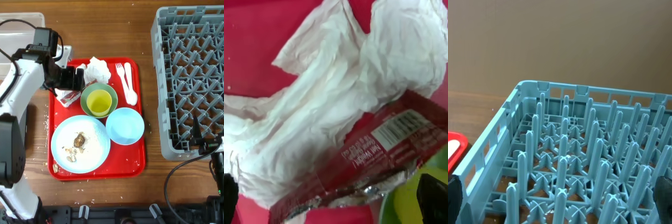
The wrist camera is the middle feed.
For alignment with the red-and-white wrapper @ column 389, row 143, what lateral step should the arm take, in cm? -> 3.6 centimeters to the right.
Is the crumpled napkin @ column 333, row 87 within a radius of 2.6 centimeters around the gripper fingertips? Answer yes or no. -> No.
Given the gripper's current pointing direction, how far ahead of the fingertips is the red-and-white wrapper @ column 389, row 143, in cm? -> 2.6 centimeters.
